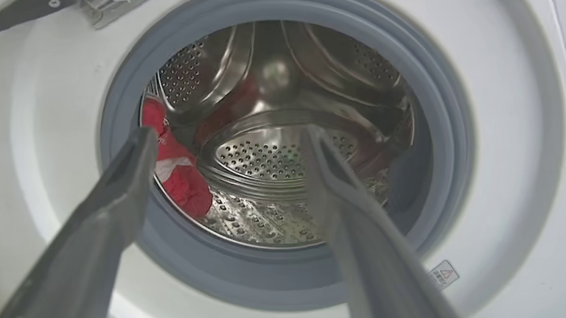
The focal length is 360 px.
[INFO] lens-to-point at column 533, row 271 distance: 37.3 cm
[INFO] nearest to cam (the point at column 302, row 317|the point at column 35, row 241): the point at column 35, row 241
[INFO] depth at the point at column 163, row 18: 29.3 cm
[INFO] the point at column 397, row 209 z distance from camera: 40.8 cm
